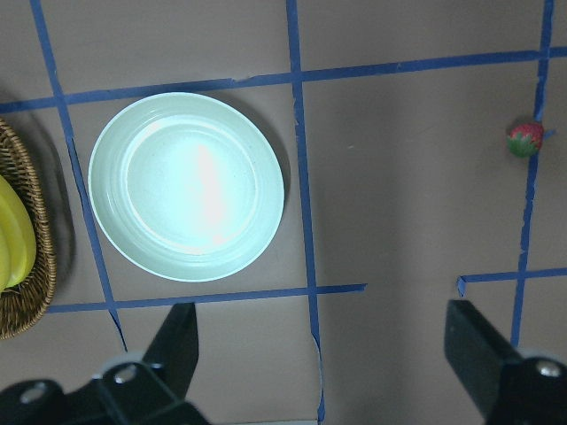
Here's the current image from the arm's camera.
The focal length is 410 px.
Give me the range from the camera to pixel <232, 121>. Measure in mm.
About 404mm from the camera.

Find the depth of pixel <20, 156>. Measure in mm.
Looks like 402mm.

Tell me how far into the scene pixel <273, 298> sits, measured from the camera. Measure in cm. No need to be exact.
The depth is 49cm.

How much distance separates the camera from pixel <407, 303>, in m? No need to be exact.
Roughly 0.49m from the viewpoint.

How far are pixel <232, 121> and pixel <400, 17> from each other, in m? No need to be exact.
I'd say 0.18m.

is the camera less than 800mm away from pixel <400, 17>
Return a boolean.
true

